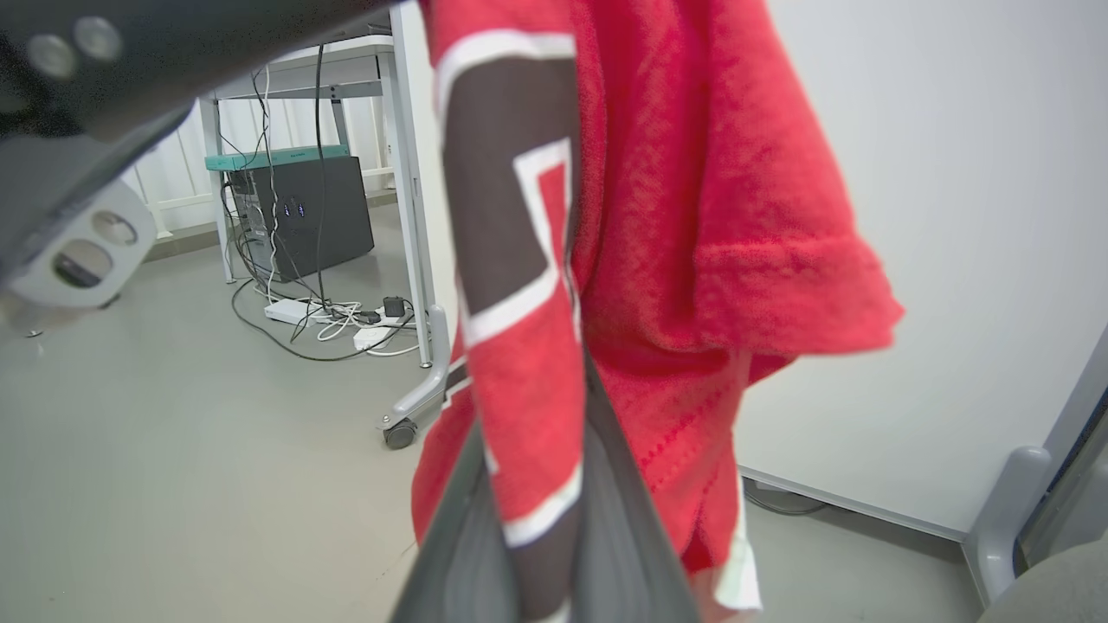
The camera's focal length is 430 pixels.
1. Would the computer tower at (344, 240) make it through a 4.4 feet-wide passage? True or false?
True
